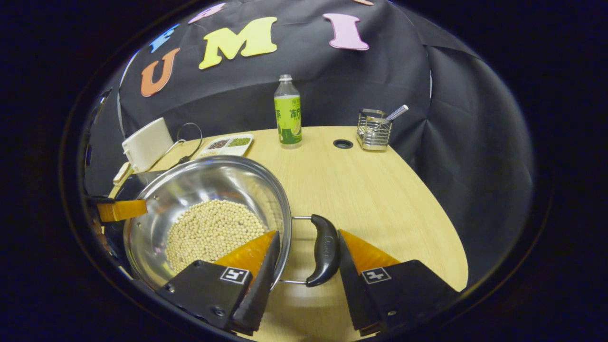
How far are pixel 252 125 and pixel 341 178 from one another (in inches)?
19.35

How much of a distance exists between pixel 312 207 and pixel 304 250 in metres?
0.080

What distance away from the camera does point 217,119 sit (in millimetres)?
548

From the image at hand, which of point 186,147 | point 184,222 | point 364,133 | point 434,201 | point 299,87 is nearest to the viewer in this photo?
point 184,222

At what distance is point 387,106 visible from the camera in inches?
22.27

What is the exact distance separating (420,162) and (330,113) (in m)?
0.609

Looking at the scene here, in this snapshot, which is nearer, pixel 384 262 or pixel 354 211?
pixel 384 262

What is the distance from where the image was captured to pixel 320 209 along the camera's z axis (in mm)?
231

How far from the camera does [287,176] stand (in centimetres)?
30.0

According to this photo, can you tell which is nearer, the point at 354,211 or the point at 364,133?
the point at 354,211

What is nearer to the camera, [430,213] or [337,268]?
[337,268]

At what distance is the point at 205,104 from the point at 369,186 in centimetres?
70.2

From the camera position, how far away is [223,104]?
512 mm

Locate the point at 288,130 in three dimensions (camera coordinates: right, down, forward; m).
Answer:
(-0.041, -0.125, 0.360)

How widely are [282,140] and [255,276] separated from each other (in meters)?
0.359

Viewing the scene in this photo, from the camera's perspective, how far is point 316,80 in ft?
1.648

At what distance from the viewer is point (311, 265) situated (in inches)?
6.09

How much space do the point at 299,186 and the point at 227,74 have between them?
0.607 metres

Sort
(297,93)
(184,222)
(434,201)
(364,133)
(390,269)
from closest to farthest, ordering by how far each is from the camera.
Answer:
1. (390,269)
2. (184,222)
3. (434,201)
4. (297,93)
5. (364,133)

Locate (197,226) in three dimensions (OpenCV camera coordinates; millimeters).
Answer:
(-169, 93, 184)

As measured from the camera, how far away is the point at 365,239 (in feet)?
0.592

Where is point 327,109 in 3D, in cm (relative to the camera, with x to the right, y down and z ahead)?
(9.5, -31.3, 58.8)

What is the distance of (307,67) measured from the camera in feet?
1.515
